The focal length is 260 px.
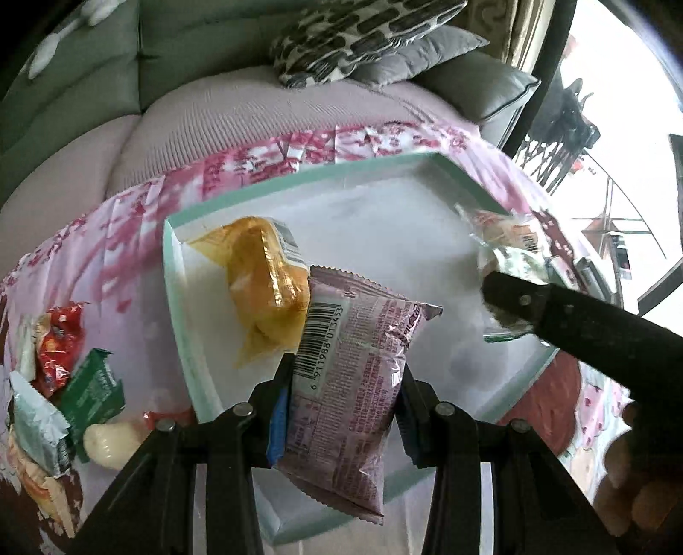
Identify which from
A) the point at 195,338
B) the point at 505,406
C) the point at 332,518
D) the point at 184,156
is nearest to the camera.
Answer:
the point at 332,518

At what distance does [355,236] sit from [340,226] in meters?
0.016

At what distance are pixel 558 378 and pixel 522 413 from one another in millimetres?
59

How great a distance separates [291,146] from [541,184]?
1469 mm

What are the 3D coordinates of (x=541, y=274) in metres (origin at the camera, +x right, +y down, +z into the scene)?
(0.131, -0.013, 0.135)

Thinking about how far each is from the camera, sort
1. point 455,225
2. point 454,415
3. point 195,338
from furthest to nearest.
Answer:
point 455,225 > point 195,338 > point 454,415

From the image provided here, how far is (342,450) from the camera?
0.079 meters

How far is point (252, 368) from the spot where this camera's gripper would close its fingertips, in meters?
0.061

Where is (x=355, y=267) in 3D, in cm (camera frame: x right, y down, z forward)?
(1.1, -2.0, 19.8)

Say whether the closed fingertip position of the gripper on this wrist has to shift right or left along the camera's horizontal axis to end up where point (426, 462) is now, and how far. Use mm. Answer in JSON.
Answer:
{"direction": "right", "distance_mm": 26}

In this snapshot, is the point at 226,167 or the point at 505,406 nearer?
the point at 505,406

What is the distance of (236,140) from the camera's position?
11.66 inches

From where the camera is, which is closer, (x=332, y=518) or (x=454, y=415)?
(x=454, y=415)

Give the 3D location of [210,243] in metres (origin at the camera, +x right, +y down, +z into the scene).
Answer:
(-0.080, -0.031, 0.147)

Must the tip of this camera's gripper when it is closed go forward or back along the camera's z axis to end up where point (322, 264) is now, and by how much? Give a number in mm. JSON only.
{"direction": "forward", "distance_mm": 66}

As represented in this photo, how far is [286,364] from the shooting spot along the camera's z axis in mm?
101

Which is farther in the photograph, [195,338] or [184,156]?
[184,156]

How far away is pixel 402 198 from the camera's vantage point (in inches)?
9.71

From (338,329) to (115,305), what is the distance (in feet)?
0.656

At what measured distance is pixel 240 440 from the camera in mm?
62

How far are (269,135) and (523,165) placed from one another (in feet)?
4.887

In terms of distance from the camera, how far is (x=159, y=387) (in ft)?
0.453

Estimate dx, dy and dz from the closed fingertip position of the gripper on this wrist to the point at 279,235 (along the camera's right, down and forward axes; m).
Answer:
(-0.034, -0.068, 0.014)

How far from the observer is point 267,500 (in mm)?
112

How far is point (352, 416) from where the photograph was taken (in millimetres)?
81

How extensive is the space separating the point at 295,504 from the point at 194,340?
0.397 ft

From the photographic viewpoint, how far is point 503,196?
28.2 centimetres
